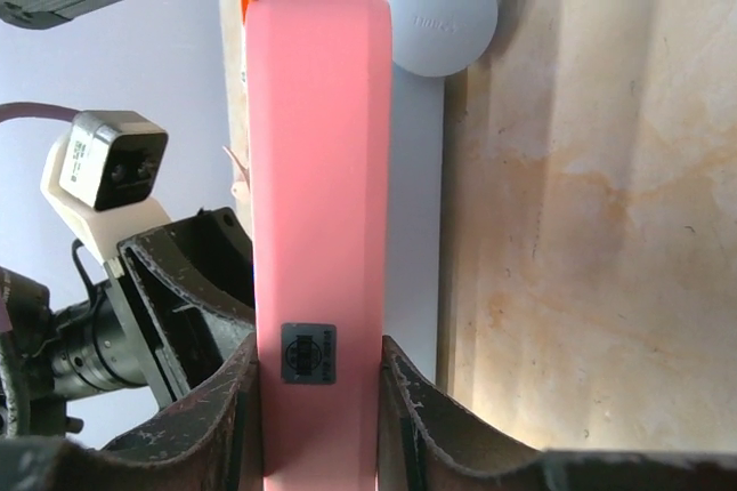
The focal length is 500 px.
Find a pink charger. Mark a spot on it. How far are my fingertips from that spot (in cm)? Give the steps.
Where the fingertips would meet: pixel (323, 345), depth ≈ 14.9 cm
Pink charger: pixel (317, 40), depth ≈ 10.3 cm
Ahead = object depth − fingertip depth = 10.3 − 14.9 = -4.6 cm
Right of the fingertips ≈ 0.0 cm
Down from the fingertips ≈ -7.0 cm
Total distance = √(ahead² + right² + down²) = √((-4.6)² + 0.0² + (-7.0)²) = 8.4 cm
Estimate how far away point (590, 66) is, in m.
0.13
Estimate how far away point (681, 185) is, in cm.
10.9
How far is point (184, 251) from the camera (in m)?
0.25
